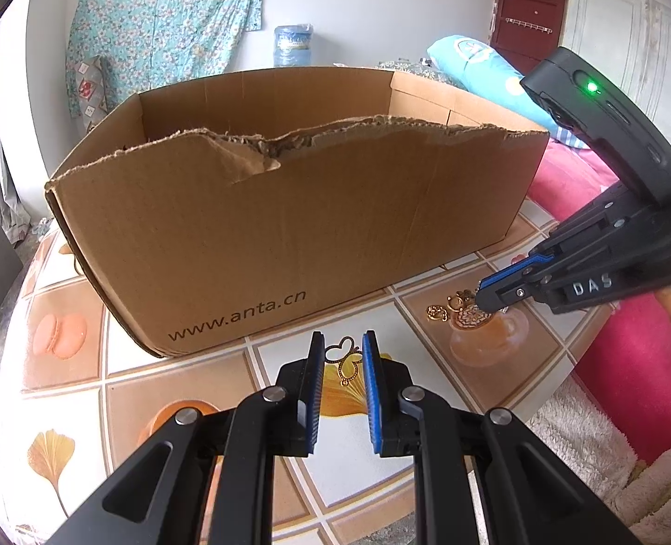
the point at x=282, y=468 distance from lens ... 10.5 cm
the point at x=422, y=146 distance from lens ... 11.4 cm
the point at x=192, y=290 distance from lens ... 11.2 cm
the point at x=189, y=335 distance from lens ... 13.0 cm
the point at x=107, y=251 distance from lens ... 7.9 cm
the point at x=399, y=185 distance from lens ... 12.6 cm
